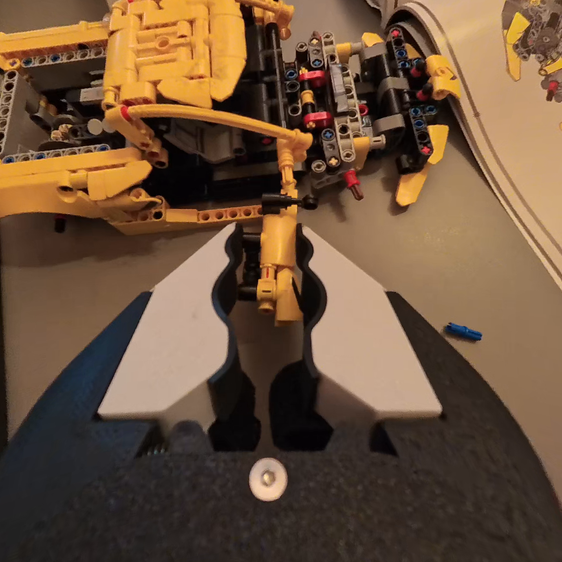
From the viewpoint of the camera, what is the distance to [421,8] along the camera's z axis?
0.173 metres

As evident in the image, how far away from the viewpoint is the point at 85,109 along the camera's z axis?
0.545ft

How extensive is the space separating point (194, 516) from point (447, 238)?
0.565 ft

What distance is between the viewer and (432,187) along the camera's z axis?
0.590 feet

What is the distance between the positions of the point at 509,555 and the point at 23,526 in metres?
0.069

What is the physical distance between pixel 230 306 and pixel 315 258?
0.033m

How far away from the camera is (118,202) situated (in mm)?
149

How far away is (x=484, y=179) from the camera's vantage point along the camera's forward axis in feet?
0.588

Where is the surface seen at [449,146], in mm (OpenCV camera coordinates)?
(100, -81, 185)

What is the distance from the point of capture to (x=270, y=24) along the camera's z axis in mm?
155

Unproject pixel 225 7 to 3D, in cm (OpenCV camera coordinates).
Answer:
(-2.5, -12.3, 13.2)

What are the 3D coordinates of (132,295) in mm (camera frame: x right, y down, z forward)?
(-84, 7, 177)

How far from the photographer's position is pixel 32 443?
0.059 meters

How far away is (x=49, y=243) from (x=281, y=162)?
151 millimetres

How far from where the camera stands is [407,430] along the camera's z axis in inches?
2.47

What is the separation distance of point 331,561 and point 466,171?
0.197m

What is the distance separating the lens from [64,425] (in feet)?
0.202
